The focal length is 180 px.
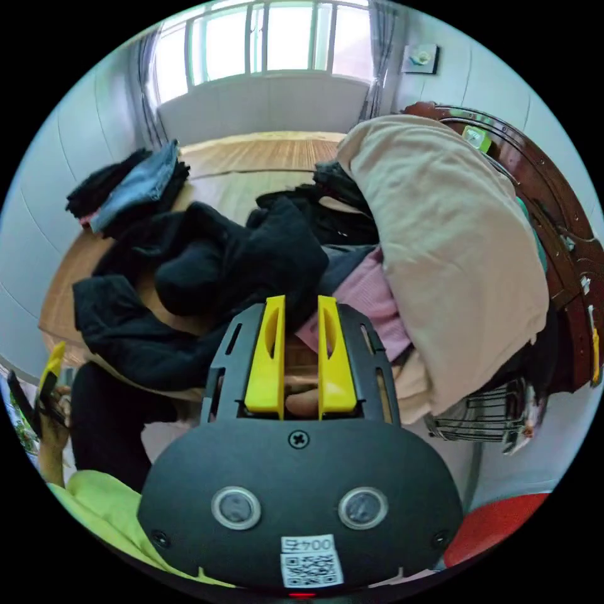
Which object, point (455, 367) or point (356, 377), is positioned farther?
point (455, 367)

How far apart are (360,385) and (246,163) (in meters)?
0.87

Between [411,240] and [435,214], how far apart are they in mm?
62

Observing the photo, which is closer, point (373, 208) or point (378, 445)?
point (378, 445)

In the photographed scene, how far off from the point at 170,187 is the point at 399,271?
693mm

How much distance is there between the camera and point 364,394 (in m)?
0.06

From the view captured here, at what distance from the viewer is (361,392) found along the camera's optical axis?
0.209ft

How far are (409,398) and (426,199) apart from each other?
0.38 meters

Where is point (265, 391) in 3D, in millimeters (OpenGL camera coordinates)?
(-15, -33, -64)

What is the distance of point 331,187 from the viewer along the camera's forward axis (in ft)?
1.31

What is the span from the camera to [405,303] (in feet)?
0.76

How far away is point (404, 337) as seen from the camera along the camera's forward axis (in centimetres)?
23.5

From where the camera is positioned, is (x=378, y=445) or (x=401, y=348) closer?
(x=378, y=445)

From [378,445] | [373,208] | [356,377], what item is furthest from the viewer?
[373,208]

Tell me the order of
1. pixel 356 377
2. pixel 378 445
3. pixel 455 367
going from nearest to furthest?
pixel 378 445 < pixel 356 377 < pixel 455 367

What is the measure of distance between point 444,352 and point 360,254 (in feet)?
0.73

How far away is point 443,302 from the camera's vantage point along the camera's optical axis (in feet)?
0.65

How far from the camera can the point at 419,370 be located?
0.26m

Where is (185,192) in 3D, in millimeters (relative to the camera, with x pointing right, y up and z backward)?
(-449, 438, -492)

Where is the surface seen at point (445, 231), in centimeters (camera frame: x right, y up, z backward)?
(20.7, 11.1, -19.3)

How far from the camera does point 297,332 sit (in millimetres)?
267

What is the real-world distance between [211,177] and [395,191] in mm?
685

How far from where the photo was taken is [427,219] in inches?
8.32
